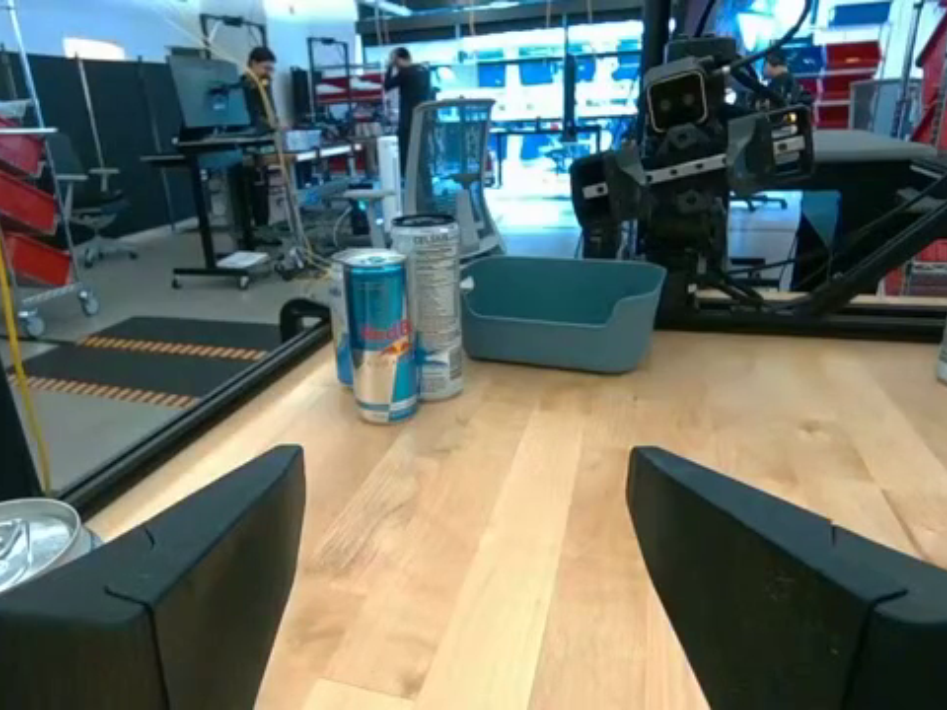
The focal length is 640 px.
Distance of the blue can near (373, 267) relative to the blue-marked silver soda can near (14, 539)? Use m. around 0.360 m
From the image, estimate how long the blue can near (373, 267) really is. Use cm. around 15.0 cm
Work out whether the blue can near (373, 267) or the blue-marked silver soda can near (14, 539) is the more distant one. the blue can
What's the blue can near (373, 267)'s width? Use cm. around 5.5 cm
